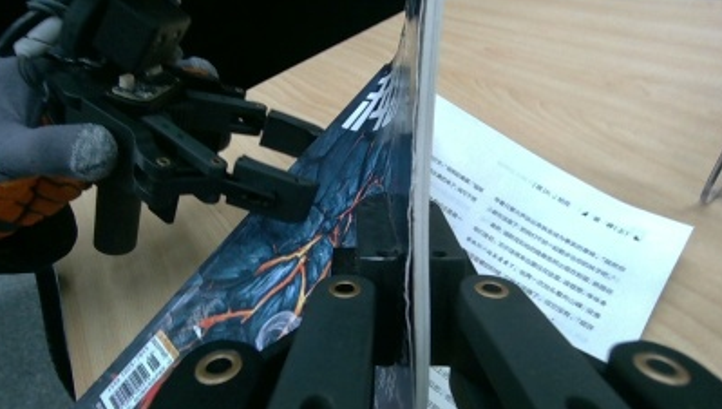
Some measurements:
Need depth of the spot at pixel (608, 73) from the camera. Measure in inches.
12.6 inches
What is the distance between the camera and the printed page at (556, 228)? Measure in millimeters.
215 millimeters
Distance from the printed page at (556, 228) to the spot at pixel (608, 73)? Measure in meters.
0.187 meters
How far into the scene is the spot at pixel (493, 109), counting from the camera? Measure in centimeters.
31.6 centimeters
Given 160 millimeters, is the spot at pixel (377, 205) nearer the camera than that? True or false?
true
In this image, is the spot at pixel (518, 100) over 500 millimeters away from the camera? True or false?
false
